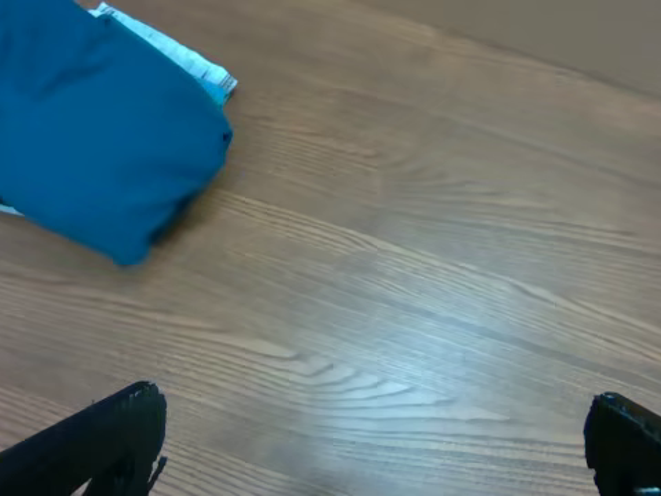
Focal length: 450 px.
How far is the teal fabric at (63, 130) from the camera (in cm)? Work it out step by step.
Actual size ≈ 20.7 cm
Endpoints: (15, 206), (127, 31)
Size in the image = sqrt((127 - 15)^2 + (206 - 31)^2) = 208 px
Depth = focal length * actual size / size in the image = 450 * 20.7 / 208 = 44.8 cm
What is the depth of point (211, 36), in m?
0.645
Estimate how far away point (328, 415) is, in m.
0.484
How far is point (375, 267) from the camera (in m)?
0.550
